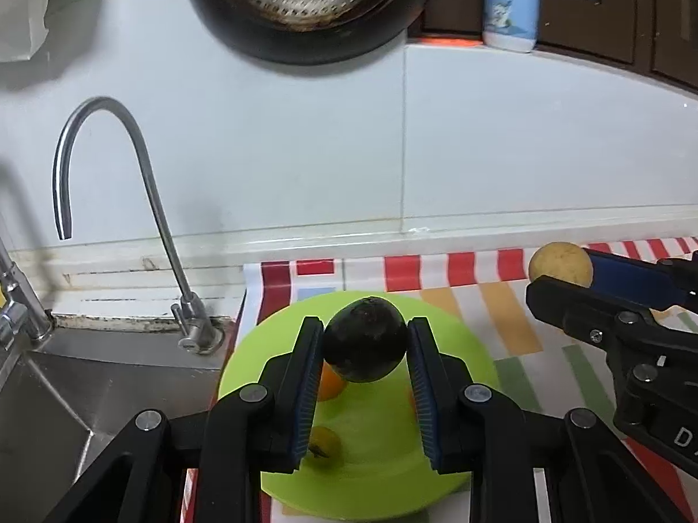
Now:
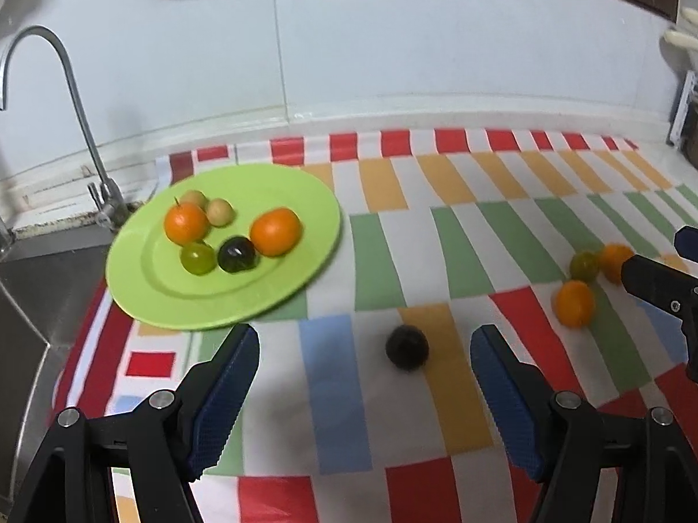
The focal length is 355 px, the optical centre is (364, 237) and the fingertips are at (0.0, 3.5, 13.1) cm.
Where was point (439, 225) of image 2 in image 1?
[575, 370]
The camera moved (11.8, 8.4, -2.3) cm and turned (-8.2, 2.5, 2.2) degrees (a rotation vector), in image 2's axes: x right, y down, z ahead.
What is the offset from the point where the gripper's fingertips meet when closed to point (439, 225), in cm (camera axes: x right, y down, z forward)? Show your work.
Same point in image 1: (575, 370)
Lens distortion: too large to triangulate
Estimated depth ≈ 31.6 cm
Right of the camera = (x - centre x) · depth / focal length = (439 - 364) · 31.6 / 355 = 6.7 cm
Down from the camera = (y - centre y) · depth / focal length = (225 - 237) · 31.6 / 355 = -1.1 cm
Offset = (right, down, depth) - fingertips = (6.7, -1.1, 31.6) - (0.0, 3.5, 13.1) = (6.7, -4.6, 18.5) cm
Would the fingertips close on that exact spot? no
